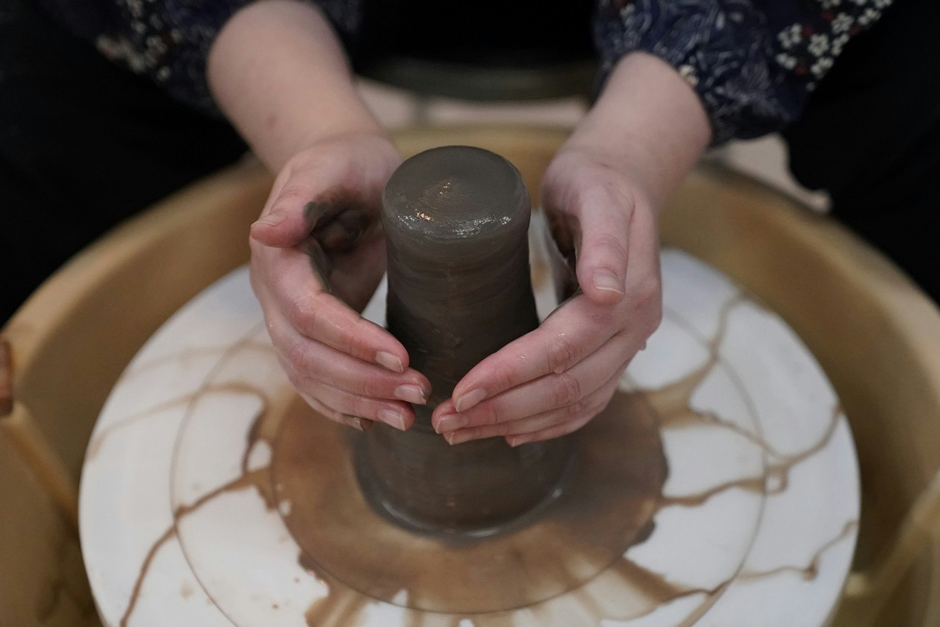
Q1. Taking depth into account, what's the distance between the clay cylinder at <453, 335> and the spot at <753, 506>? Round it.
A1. ~7 inches

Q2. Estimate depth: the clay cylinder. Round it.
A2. The clay cylinder sits about 20 inches away.

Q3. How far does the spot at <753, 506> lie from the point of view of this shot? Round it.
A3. 22 inches, roughly.

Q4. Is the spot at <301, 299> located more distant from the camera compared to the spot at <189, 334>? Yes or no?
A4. no

